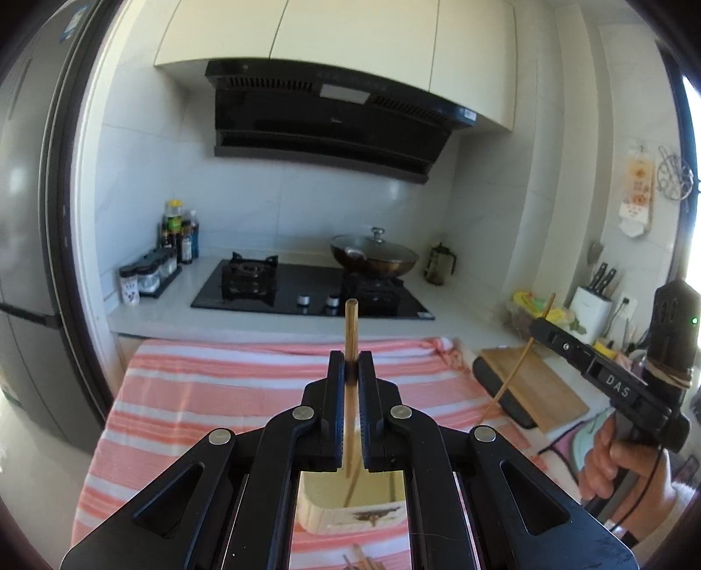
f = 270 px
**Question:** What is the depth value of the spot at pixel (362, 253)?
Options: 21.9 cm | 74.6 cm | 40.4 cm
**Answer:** 74.6 cm

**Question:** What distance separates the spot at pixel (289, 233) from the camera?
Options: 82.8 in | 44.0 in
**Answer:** 44.0 in

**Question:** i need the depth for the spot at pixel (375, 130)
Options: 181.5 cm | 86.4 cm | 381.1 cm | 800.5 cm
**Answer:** 86.4 cm

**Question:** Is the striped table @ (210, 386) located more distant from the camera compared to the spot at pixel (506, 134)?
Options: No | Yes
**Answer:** No

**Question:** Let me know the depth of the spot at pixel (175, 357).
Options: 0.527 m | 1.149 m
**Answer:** 0.527 m

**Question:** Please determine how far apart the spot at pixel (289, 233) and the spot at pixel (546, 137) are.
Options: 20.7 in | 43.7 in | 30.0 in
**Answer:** 43.7 in

